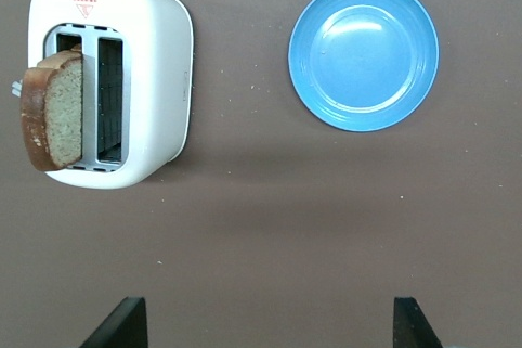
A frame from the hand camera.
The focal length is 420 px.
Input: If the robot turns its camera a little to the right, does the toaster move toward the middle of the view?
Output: No.
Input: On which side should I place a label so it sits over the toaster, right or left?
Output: Left.
